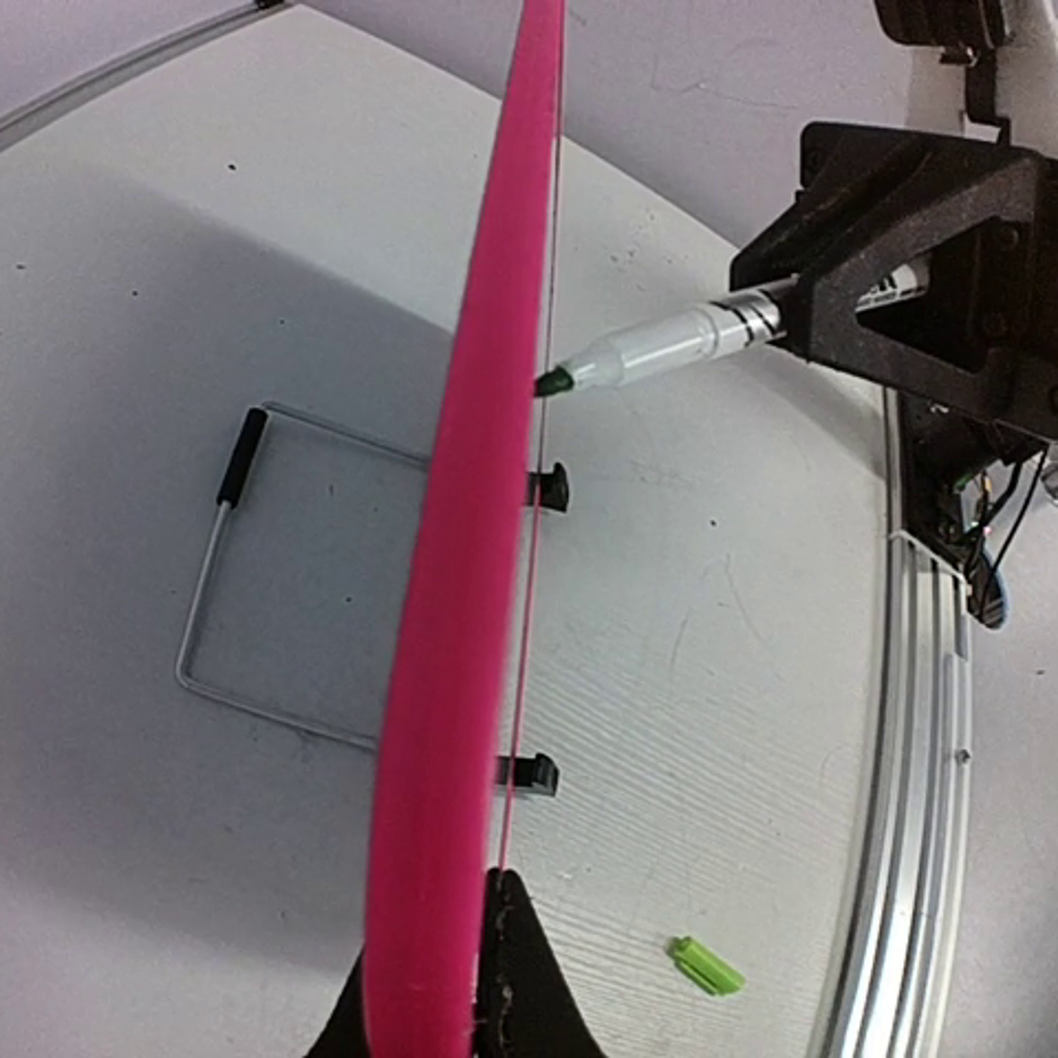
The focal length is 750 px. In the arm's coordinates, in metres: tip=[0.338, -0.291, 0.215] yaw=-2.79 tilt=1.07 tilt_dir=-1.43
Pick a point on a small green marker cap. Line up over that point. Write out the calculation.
Small green marker cap: at (717, 979)
Spot straight below the gripper: (277, 930)
Gap right in the picture ≈ 0.209 m
Gap up in the picture ≈ -0.028 m
Picture right, in the arm's axes = (cos(yaw), sin(yaw)) = (cos(-2.79), sin(-2.79)) = (-0.939, -0.344)
Picture up, in the arm's axes = (-sin(yaw), cos(yaw)) = (0.344, -0.939)
Move = gap right × picture right + gap up × picture up = 0.209 × (-0.939, -0.344) + (-0.028) × (0.344, -0.939) = (-0.206, -0.046) m
New position = tip + move = (0.338, -0.291) + (-0.206, -0.046) = (0.132, -0.337) m
Distance to move = √((-0.206)² + (-0.046)²) = 0.211 m
Already lined up (within 0.02 m)? 0.211 ≥ 0.02, so no
